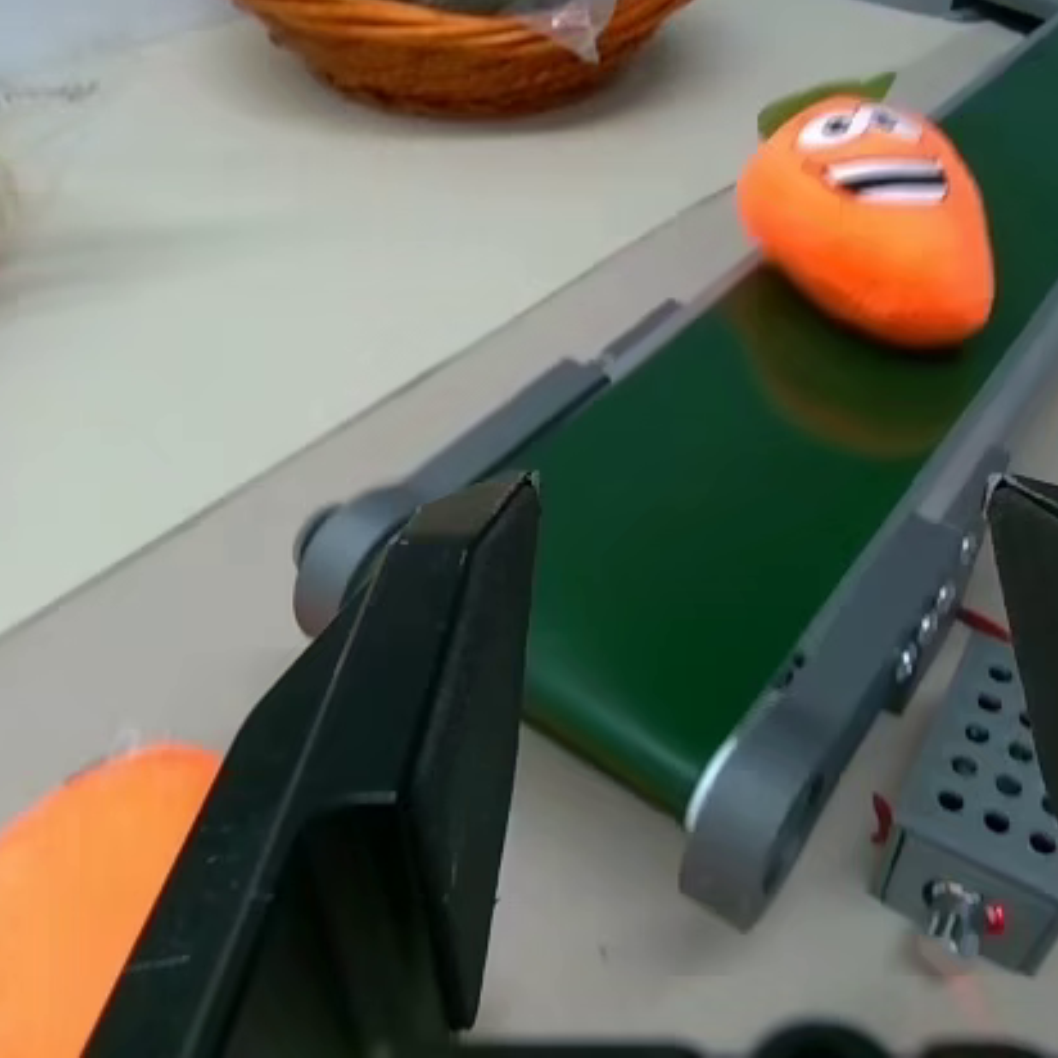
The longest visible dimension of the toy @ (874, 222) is 8 cm.
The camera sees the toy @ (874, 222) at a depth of 26 cm.
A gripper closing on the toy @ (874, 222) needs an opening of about 6 cm.
